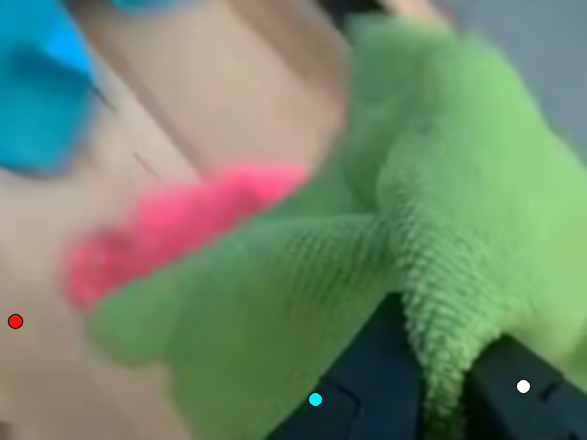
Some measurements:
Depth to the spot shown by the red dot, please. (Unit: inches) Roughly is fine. roughly 12 inches
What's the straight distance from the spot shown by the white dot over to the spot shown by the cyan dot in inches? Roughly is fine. roughly 1 inch
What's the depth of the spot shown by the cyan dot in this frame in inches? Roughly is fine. roughly 3 inches
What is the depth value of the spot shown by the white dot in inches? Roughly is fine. roughly 3 inches
